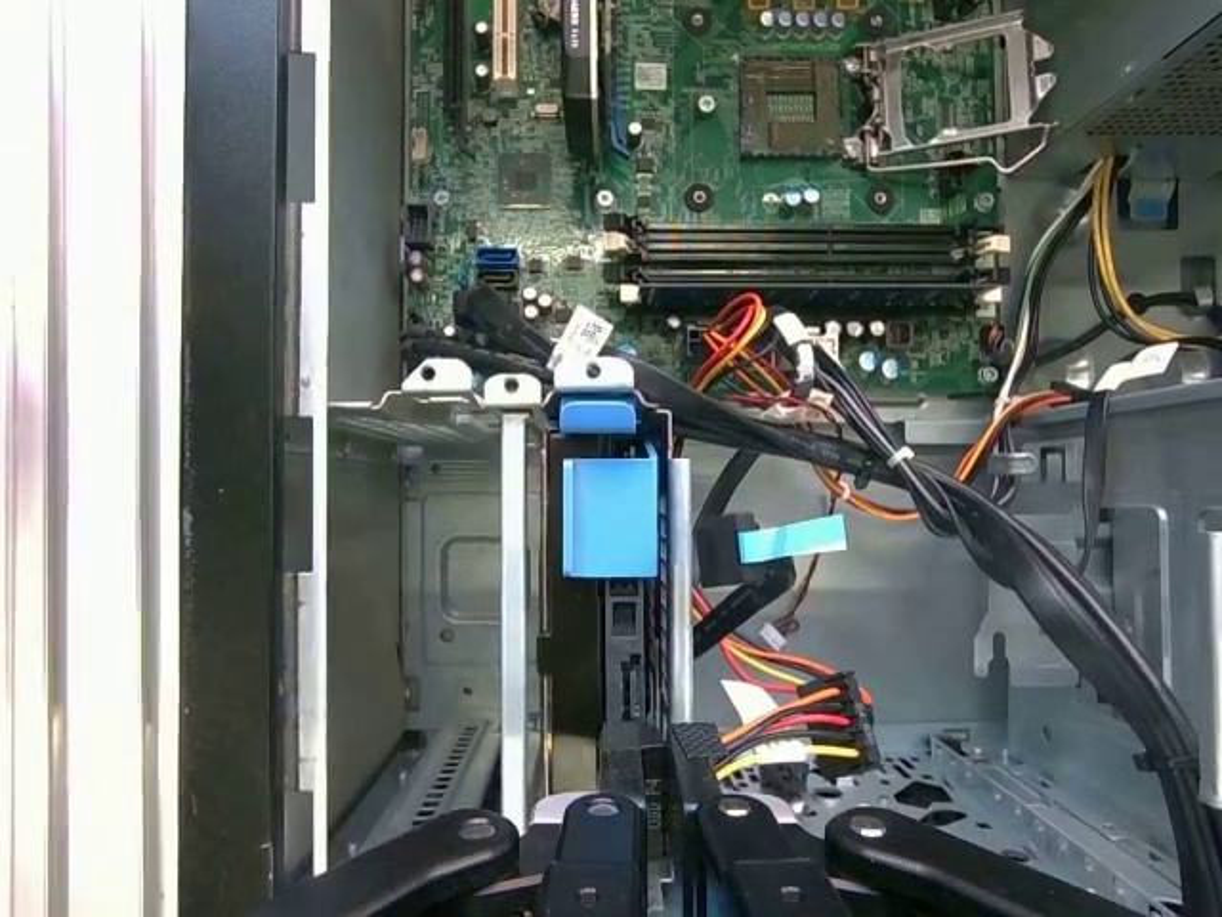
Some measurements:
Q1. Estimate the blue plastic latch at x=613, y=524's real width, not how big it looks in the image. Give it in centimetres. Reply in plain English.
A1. 2.1 centimetres wide.

